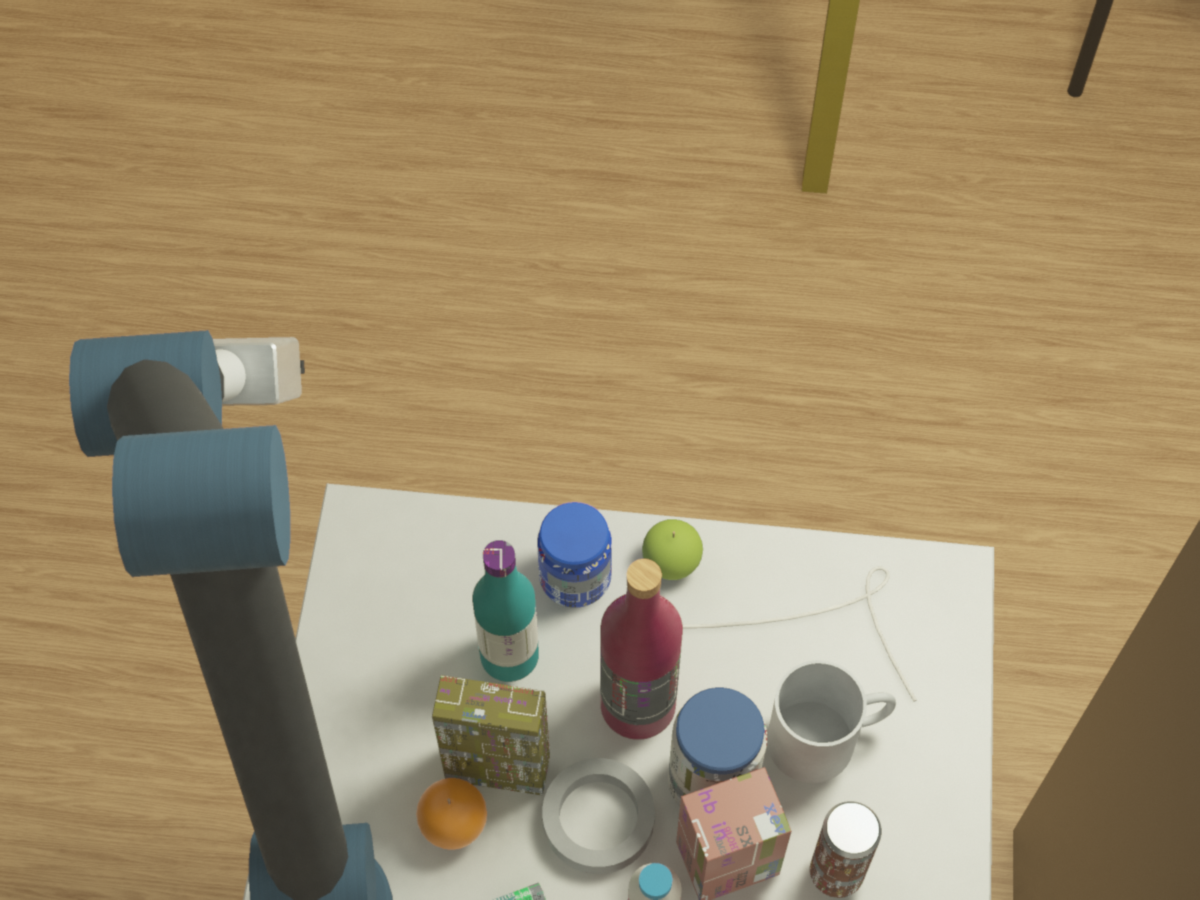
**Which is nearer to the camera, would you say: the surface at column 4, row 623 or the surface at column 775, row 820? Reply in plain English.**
Closer: the surface at column 775, row 820

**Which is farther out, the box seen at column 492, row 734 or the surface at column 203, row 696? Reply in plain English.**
The surface at column 203, row 696, by depth.

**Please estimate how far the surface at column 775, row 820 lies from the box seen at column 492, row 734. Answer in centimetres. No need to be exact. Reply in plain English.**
It's about 27 cm.

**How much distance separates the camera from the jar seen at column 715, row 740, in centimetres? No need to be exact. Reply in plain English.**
The camera is 175 cm from the jar seen at column 715, row 740.

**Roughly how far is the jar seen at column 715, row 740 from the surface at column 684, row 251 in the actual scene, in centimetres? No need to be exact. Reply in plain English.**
Looks like 166 cm.

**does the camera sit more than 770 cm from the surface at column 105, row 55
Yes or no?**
No

